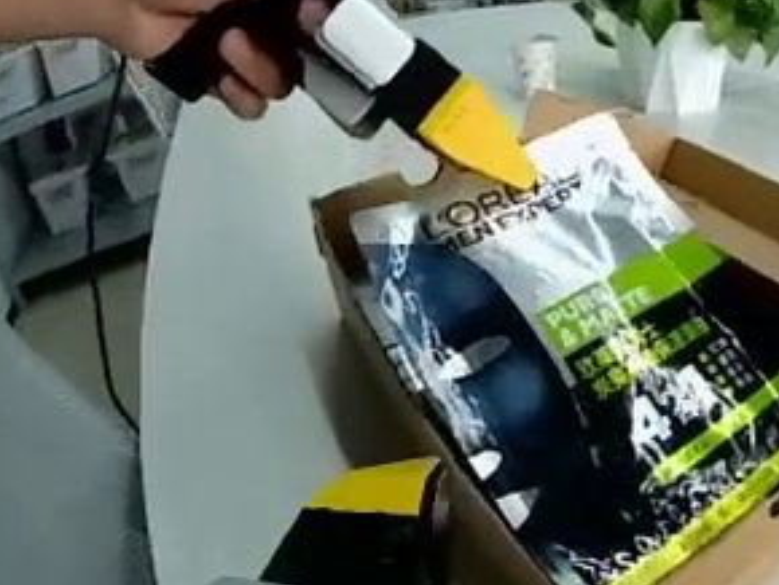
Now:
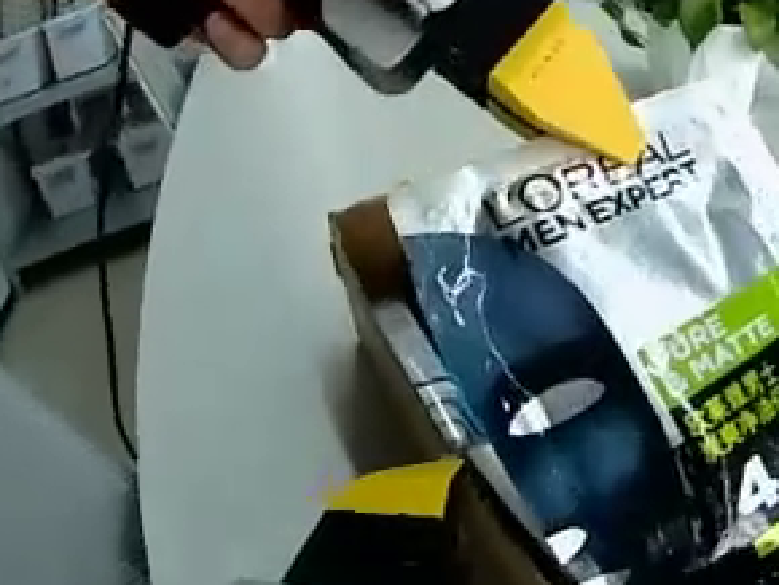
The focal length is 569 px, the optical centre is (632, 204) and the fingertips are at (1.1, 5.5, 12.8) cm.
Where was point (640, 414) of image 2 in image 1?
[540, 361]
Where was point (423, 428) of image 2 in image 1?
[393, 386]
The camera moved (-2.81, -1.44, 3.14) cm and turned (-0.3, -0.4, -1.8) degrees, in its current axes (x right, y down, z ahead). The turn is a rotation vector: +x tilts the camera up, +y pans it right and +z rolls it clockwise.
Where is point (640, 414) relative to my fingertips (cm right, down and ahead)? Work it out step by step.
Match in image 1: (540, 361)
Lens distortion: small
Corrected for the turn = (540, 361) rotated by (0.3, 0.4, 1.8) degrees = (539, 355)
Disparity in x = 539 - 640 = -101 px
Pixels from centre = 539 - 632 = -93 px
Depth = (focal length * move right - pixels from centre * move ahead) / disparity = (569 * (-2.81) - (-93) * 3.14) / (-101) = (-1598.89 - (-292.02)) / (-101) = -1306.87 / (-101) = 12.9 cm
Right of the camera: about 0.2 cm
Down from the camera: about 5.1 cm
Offset = (right, down, depth) - fingertips = (0.2, 5.1, 12.9) - (1.1, 5.5, 12.8) = (-0.9, -0.4, 0.1) cm
Between the fingers? yes
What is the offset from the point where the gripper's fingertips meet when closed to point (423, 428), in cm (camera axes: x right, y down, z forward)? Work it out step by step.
Match in image 1: (393, 386)
Lens distortion: too large to triangulate
Depth: about 20.1 cm
Right of the camera: about -8.2 cm
Down from the camera: about 8.8 cm
Offset = (right, down, depth) - fingertips = (-8.2, 8.8, 20.1) - (1.1, 5.5, 12.8) = (-9.3, 3.3, 7.3) cm
Between the fingers? no
